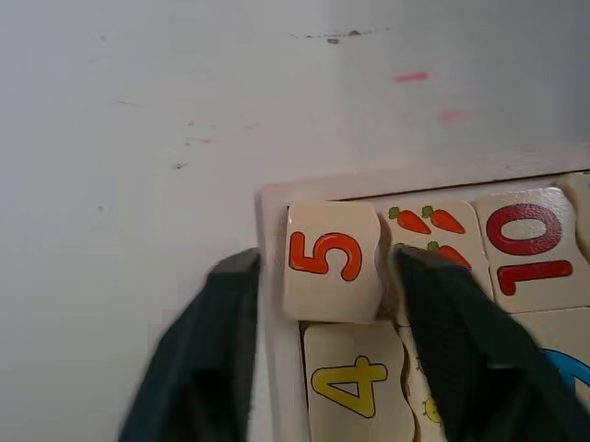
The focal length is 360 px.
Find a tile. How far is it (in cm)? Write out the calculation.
Location: (353, 359)
Edges: (307, 387), (399, 381)
Size in pixels = sqrt((399 - 307)**2 + (387 - 381)**2) = 92 px
Actual size ~ 2.6 cm
Distance = focal length * actual size / size in pixels = 360 * 2.6 / 92 = 10.2 cm
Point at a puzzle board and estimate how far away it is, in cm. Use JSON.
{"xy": [494, 214], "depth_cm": 11.0}
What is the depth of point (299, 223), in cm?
11.5
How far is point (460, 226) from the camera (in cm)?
11.0
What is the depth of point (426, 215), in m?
0.112
